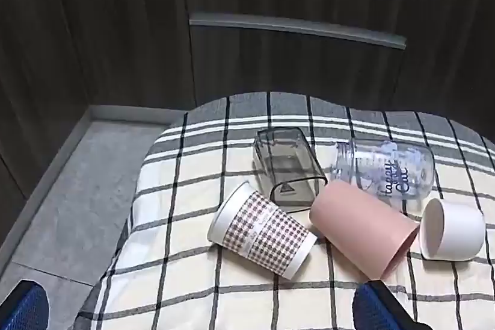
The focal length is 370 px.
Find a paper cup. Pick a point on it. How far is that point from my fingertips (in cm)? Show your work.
Where the fingertips would meet: pixel (199, 275), depth ≈ 13.1 cm
Paper cup: pixel (249, 225), depth ≈ 34.0 cm
Forward = object depth − fingertip depth = 34.0 − 13.1 = 20.9 cm
Right of the fingertips ≈ 4.7 cm
Down from the fingertips ≈ 0.9 cm
Distance = √(forward² + right² + down²) = √(20.9² + 4.7² + 0.9²) = 21.4 cm
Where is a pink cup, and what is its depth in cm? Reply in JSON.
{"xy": [373, 233], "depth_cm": 32.0}
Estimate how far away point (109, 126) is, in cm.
129.9
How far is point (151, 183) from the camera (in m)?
0.46
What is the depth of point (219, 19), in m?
0.91
